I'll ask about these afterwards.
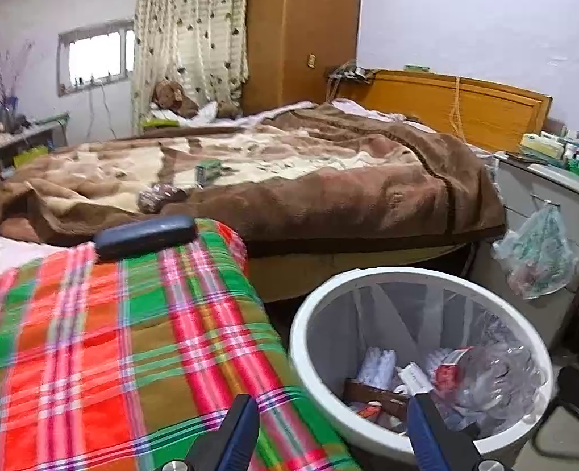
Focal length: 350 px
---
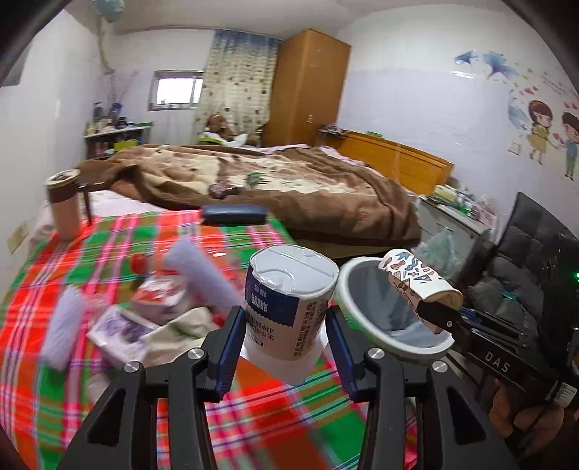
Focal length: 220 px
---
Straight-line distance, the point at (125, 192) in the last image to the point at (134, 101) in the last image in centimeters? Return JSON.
{"value_cm": 215.2}
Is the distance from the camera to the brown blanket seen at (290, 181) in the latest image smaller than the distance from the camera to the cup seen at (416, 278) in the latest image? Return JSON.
{"value": false}
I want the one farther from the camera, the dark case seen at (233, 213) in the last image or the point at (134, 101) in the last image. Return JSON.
{"value": "point at (134, 101) in the last image"}
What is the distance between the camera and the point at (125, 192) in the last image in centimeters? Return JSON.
{"value_cm": 66.2}
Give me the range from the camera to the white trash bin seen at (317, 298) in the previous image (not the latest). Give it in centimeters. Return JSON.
{"value_cm": 33.3}
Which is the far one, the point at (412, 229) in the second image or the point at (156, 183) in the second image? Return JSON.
{"value": "point at (412, 229) in the second image"}
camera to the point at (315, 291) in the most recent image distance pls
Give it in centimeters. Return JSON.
{"value_cm": 9.7}
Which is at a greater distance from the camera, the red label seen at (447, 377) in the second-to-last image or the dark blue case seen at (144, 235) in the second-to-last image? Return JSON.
{"value": "dark blue case"}
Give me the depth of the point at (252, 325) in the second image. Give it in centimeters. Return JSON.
{"value_cm": 11.3}
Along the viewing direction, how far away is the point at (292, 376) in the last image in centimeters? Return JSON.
{"value_cm": 11.8}
